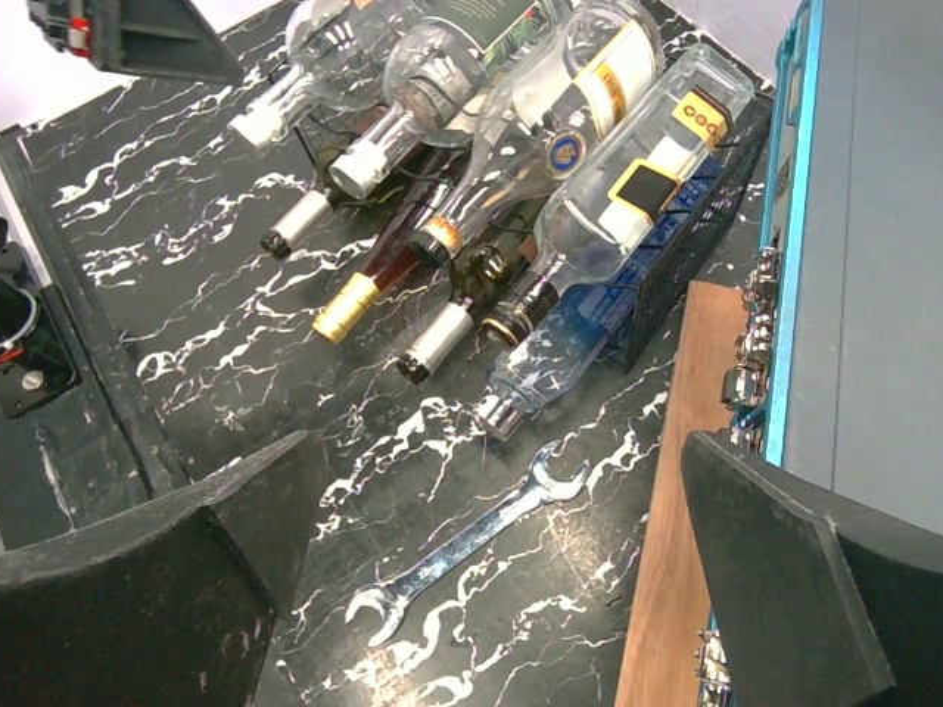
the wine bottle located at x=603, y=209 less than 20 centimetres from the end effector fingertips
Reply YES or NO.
NO

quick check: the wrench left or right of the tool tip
Confirmed: left.

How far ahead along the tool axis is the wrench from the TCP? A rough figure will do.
Roughly 10 centimetres.

